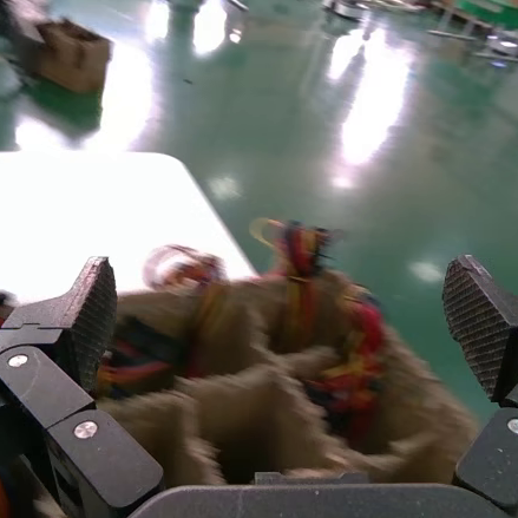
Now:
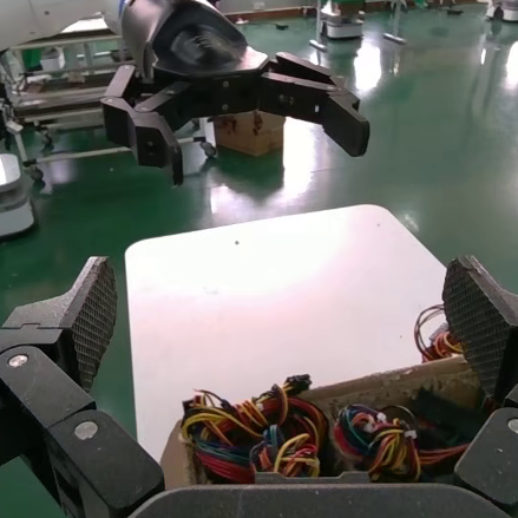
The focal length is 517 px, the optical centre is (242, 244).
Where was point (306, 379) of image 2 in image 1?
[1, 294]
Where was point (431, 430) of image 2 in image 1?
[124, 350]
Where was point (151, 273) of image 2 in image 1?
out of view
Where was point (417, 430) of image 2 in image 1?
[113, 351]
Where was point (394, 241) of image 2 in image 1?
[179, 192]
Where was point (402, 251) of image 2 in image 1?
[185, 203]
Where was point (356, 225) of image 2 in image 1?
[149, 172]
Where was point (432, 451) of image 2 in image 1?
[120, 369]
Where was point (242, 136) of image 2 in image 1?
[62, 67]
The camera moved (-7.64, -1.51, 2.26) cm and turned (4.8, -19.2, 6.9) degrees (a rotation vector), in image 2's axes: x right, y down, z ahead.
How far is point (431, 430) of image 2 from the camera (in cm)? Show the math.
Match in image 1: (124, 350)
Lens distortion: small
Corrected for the turn = (124, 350) rotated by (-4.8, 19.2, -6.9) degrees = (315, 397)
Parallax in x = 315 - 431 = -116 px
Pixels from centre = 315 - 242 = 73 px
Depth = (focal length × move right - pixels from centre × move ahead) / parallax = (517 × (-7.64) - 73 × 2.26) / (-116) = (-3949.88 - 164.98) / (-116) = -4114.86 / (-116) = 35.5 cm
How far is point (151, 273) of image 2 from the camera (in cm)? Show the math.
Match in image 1: out of view, so can't triangulate
Estimated depth ≈ 91.5 cm
